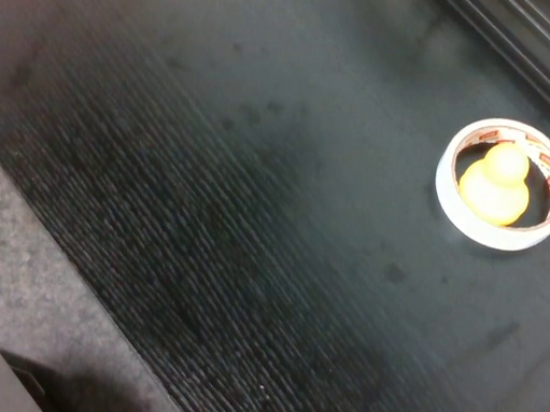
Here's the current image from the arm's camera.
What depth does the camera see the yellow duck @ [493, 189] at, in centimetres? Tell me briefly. The depth of the yellow duck @ [493, 189] is 43.1 cm.
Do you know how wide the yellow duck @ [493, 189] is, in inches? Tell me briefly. In reality, the yellow duck @ [493, 189] is 2.0 in wide.
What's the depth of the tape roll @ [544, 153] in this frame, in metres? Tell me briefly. The tape roll @ [544, 153] sits 0.458 m from the camera.
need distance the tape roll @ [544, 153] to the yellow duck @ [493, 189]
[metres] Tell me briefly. The tape roll @ [544, 153] and the yellow duck @ [493, 189] are 0.056 m apart.
